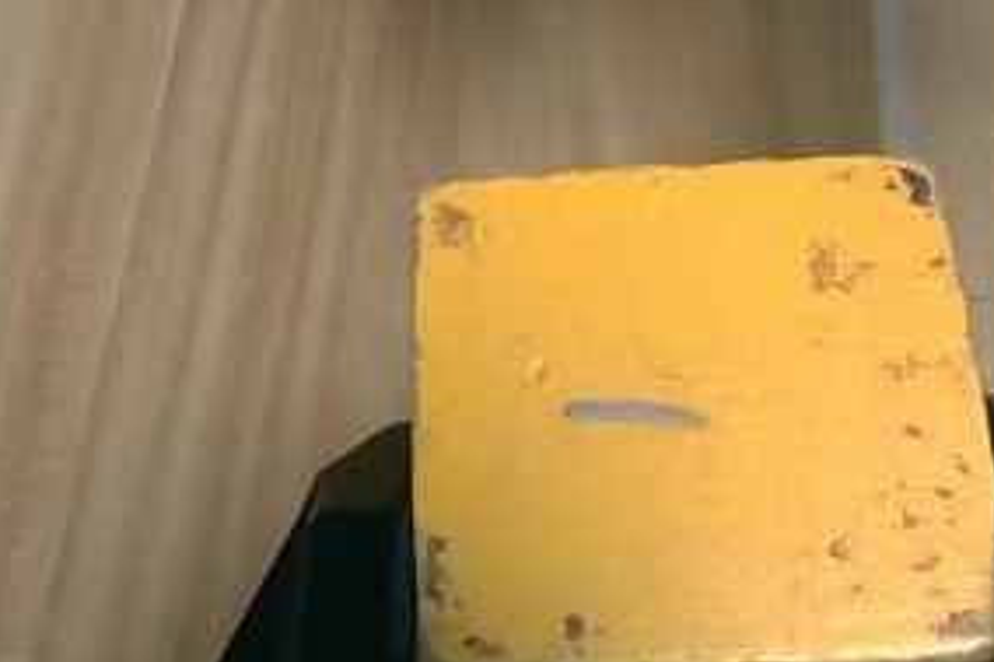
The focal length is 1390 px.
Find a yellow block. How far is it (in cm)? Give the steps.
Location: (708, 492)
Endpoints: (415, 473), (985, 440)
Apparent span = √((985 − 415)² + (473 − 440)²) = 571 px
True span ≈ 4.3 cm
Distance = focal length × true span / apparent span = 1390 × 4.3 / 571 = 10.5 cm
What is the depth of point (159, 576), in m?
0.23
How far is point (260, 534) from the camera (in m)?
0.23
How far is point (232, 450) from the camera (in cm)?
24.0
